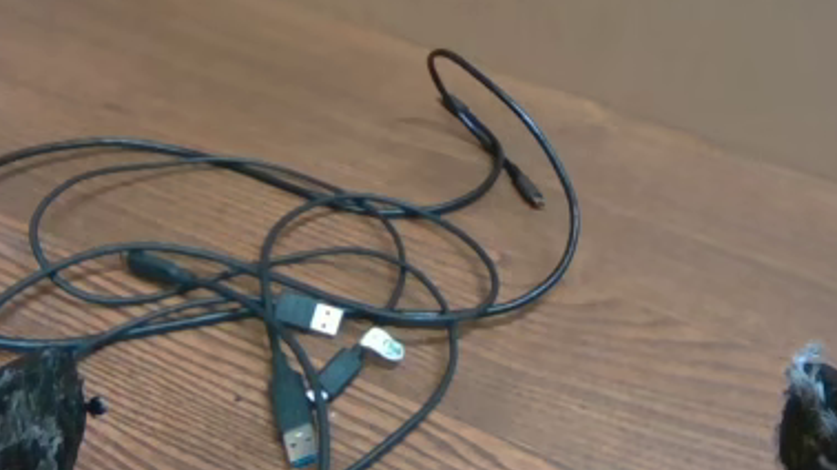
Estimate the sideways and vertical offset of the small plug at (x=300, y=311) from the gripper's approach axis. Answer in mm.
The gripper should go 65 mm to the left and 146 mm down.

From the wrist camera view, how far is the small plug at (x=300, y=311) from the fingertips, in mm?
It measures 249 mm.

